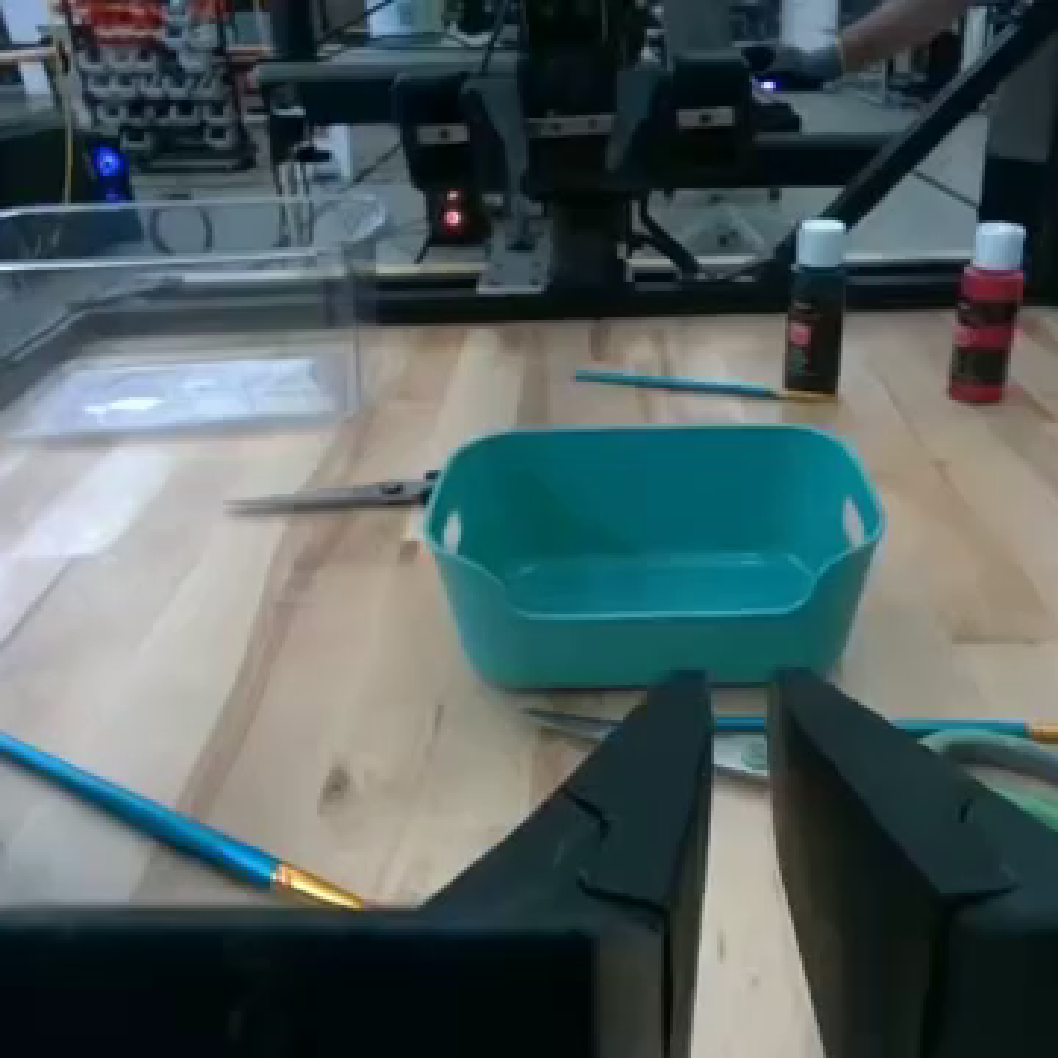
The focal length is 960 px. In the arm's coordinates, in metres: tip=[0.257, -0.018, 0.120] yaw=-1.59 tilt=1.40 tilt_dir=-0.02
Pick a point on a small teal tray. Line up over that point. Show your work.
Small teal tray: pixel (650, 548)
Spot straight below the gripper: below the image
Gap right in the image ≈ -0.014 m
Gap up in the image ≈ 0.259 m
Image right, in the arm's axes = (cos(yaw), sin(yaw)) = (cos(-1.59), sin(-1.59)) = (-0.019, -1.000)
Image up, in the arm's axes = (-sin(yaw), cos(yaw)) = (1.000, -0.019)
Move = gap right × image right + gap up × image up = -0.014 × (-0.019, -1.000) + 0.259 × (1.000, -0.019) = (0.259, 0.009) m
Target = tip + move = (0.257, -0.018) + (0.259, 0.009) = (0.516, -0.009) m
Length of the move = √(0.259² + 0.009²) = 0.259 m
Lined up before moving (within 0.02 m)? 0.259 ≥ 0.02, so no
